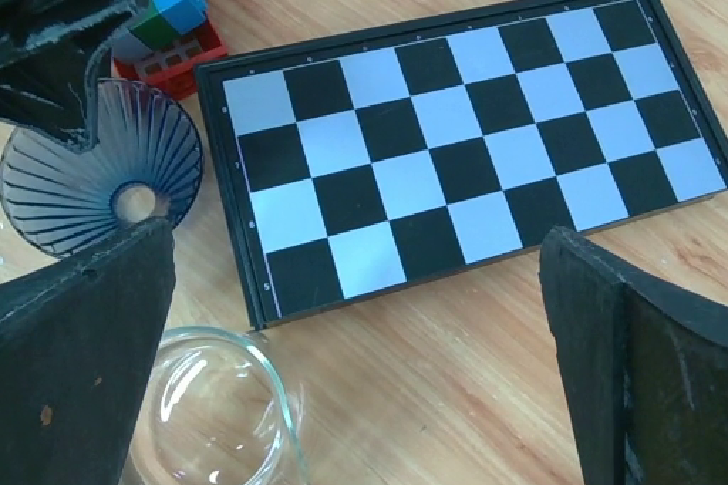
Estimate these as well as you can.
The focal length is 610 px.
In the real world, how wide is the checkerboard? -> 15.8 cm
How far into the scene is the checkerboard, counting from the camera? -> 36.6 cm
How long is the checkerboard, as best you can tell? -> 31.3 cm
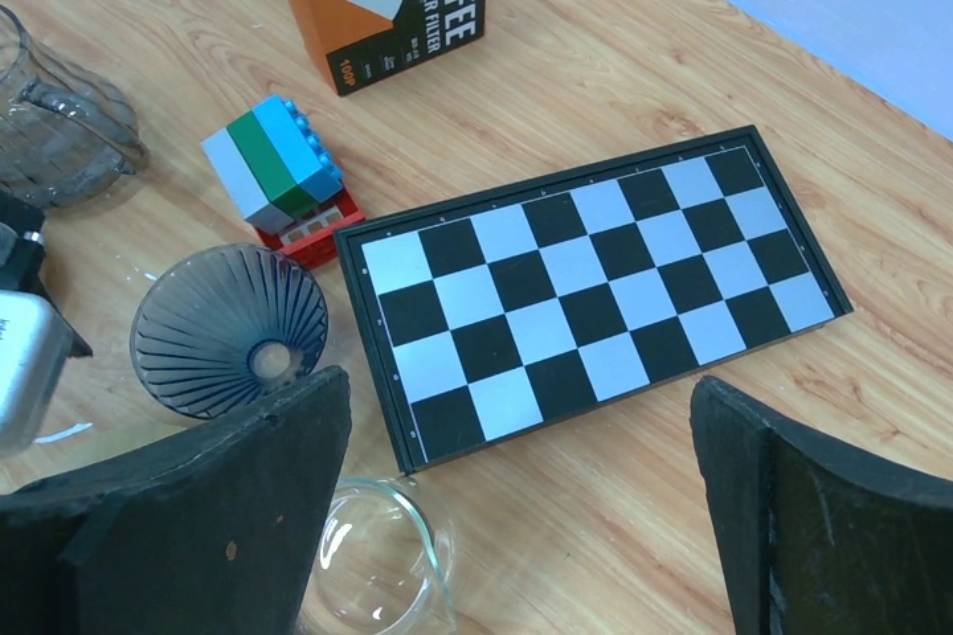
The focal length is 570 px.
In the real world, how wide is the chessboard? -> 15.8 cm
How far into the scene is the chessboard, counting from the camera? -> 36.6 cm
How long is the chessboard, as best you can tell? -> 31.4 cm
